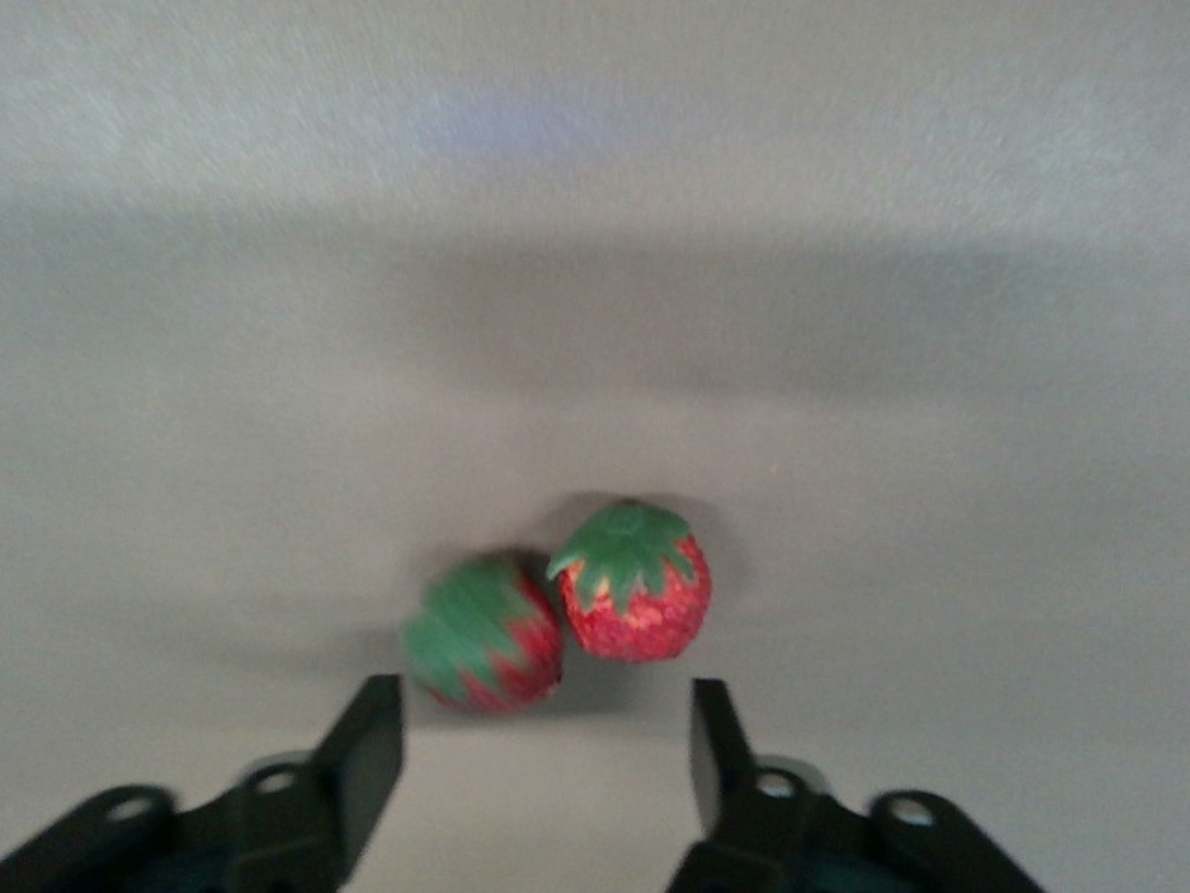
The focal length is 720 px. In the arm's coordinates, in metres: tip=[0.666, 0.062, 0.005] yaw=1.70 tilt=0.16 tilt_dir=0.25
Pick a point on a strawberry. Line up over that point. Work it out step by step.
Strawberry: pixel (634, 577)
Going straight down, the gripper lands at: (553, 687)
Error right in the image ≈ 0.017 m
Error up in the image ≈ 0.041 m
Image right, in the arm's axes = (cos(yaw), sin(yaw)) = (cos(1.70), sin(1.70)) = (-0.129, 0.992)
Image up, in the arm's axes = (-sin(yaw), cos(yaw)) = (-0.992, -0.129)
Move = error right × image right + error up × image up = 0.017 × (-0.129, 0.992) + 0.041 × (-0.992, -0.129) = (-0.043, 0.012) m
Goal = tip + move = (0.666, 0.062) + (-0.043, 0.012) = (0.623, 0.074) m
Distance to move = √((-0.043)² + 0.012²) = 0.045 m
Lined up before moving (within 0.02 m)? 0.045 ≥ 0.02, so no
